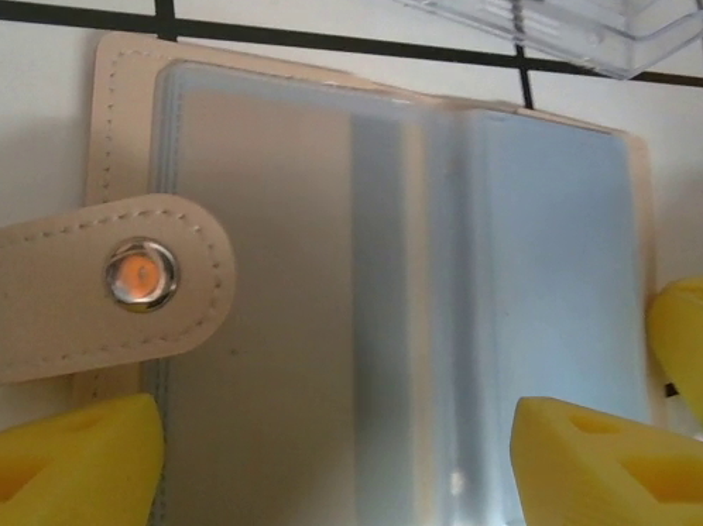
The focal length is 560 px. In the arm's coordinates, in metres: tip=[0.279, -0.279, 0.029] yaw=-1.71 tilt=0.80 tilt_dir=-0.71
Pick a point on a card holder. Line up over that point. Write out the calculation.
Card holder: at (301, 341)
Where the gripper would land: (295, 410)
Error right in the image ≈ 0.001 m
Error up in the image ≈ 0.013 m
Image right, in the arm's axes = (cos(yaw), sin(yaw)) = (cos(-1.71), sin(-1.71)) = (-0.139, -0.990)
Image up, in the arm's axes = (-sin(yaw), cos(yaw)) = (0.990, -0.139)
Move = error right × image right + error up × image up = 0.001 × (-0.139, -0.990) + 0.013 × (0.990, -0.139) = (0.013, -0.003) m
Goal = tip + move = (0.279, -0.279) + (0.013, -0.003) = (0.292, -0.282) m
Length of the move = √(0.013² + (-0.003)²) = 0.013 m
Already lined up (within 0.02 m)? 0.013 < 0.02, so yes
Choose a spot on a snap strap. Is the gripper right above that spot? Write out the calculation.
Snap strap: at (105, 286)
Where the gripper would land: (295, 410)
Error right in the image ≈ -0.038 m
Error up in the image ≈ 0.021 m
Image right, in the arm's axes = (cos(yaw), sin(yaw)) = (cos(-1.71), sin(-1.71)) = (-0.139, -0.990)
Image up, in the arm's axes = (-sin(yaw), cos(yaw)) = (0.990, -0.139)
Move = error right × image right + error up × image up = -0.038 × (-0.139, -0.990) + 0.021 × (0.990, -0.139) = (0.026, 0.035) m
Goal = tip + move = (0.279, -0.279) + (0.026, 0.035) = (0.305, -0.244) m
Length of the move = √(0.026² + 0.035²) = 0.044 m
Lined up (within 0.02 m)? 0.044 ≥ 0.02, so no
